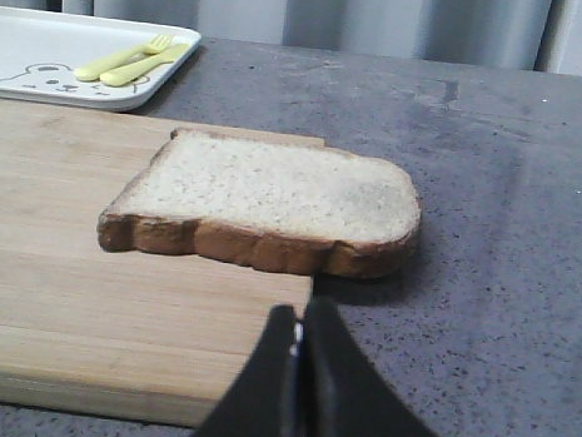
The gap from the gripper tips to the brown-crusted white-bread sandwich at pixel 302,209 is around 6.6 inches.
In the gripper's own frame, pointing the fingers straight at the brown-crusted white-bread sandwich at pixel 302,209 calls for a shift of 0.1 inches to the left and 1.6 inches down.
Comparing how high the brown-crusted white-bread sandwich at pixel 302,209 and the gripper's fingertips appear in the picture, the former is higher.
